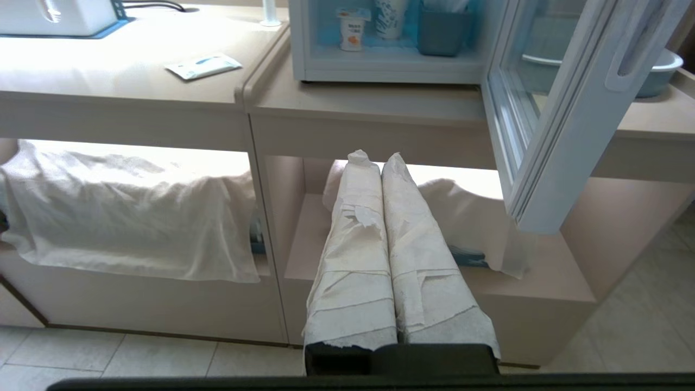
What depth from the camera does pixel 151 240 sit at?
3.108ft

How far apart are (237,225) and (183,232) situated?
0.486 feet

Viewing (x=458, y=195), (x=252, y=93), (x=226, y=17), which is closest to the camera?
(x=252, y=93)

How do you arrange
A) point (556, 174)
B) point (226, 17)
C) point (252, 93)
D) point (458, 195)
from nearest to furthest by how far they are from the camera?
point (556, 174) < point (252, 93) < point (458, 195) < point (226, 17)

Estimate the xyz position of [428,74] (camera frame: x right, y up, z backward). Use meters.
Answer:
(0.146, 0.222, -0.645)

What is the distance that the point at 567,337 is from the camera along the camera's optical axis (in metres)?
1.021

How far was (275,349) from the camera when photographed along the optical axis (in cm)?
117.9

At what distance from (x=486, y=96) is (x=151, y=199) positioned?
829mm

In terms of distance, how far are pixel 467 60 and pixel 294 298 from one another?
738 mm

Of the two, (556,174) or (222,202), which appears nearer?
(556,174)

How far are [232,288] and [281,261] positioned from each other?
0.192m

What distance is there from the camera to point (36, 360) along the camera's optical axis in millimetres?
1139

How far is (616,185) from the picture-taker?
859mm

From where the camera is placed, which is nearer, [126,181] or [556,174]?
[556,174]

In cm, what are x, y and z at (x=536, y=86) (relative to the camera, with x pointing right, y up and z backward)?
(26.3, 15.2, -49.1)

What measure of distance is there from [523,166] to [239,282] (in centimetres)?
79.9

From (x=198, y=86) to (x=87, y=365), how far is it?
1.061 m

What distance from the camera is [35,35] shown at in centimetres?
83.9

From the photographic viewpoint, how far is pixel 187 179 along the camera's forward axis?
909 mm

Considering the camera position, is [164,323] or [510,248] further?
[164,323]

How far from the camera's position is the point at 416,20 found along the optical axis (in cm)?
69.2

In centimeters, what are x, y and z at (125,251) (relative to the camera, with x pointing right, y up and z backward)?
(-60.9, -15.3, -95.7)

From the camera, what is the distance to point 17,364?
3.708 ft
